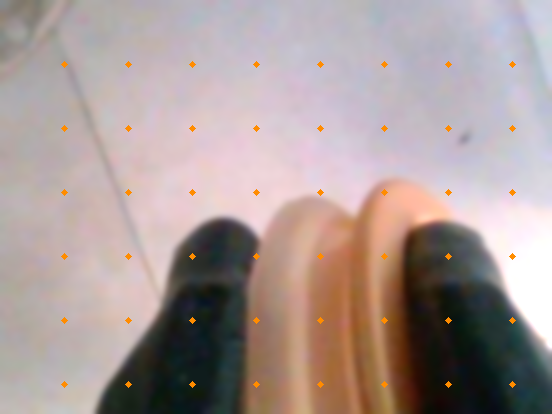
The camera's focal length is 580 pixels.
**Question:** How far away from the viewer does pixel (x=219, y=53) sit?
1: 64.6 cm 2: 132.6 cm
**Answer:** 1: 64.6 cm

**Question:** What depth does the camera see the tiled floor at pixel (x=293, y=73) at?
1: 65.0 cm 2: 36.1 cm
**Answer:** 1: 65.0 cm

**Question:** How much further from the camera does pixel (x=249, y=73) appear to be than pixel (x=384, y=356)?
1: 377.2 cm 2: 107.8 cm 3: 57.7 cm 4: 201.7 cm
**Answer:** 3: 57.7 cm

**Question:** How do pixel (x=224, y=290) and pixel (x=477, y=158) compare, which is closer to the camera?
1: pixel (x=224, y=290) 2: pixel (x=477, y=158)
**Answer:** 1: pixel (x=224, y=290)

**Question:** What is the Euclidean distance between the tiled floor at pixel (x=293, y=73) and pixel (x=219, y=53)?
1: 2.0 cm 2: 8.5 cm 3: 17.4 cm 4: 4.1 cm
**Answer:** 2: 8.5 cm

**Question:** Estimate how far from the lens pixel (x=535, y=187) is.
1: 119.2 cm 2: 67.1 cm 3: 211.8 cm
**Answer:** 2: 67.1 cm

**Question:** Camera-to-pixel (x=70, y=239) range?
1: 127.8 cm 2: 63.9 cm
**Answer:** 2: 63.9 cm

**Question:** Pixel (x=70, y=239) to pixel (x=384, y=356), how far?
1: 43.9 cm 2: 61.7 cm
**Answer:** 2: 61.7 cm

